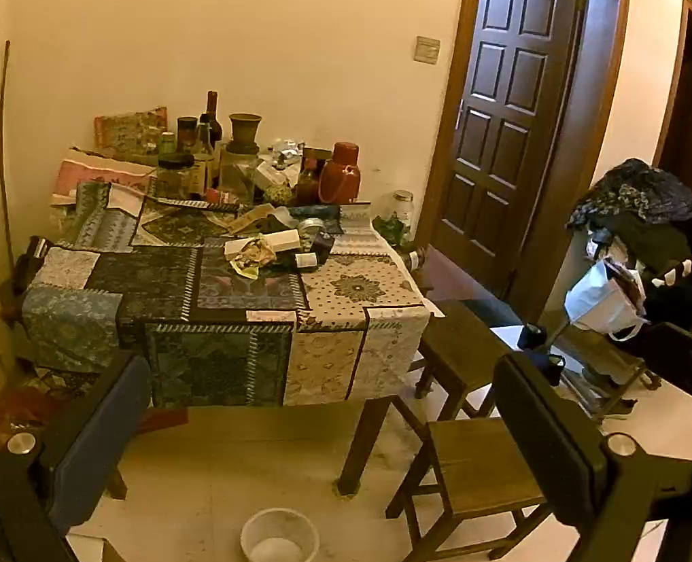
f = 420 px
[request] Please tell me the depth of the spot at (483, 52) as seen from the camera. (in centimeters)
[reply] 199.5 cm.
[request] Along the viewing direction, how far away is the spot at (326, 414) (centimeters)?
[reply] It's about 139.1 cm away.
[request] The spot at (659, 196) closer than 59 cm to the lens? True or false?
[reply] False.
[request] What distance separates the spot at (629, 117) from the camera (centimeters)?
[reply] Depth: 149.5 cm.
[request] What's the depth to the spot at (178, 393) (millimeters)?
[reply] About 707 mm from the camera.
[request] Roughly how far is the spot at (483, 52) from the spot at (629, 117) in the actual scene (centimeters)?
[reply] I get 91.2 cm.
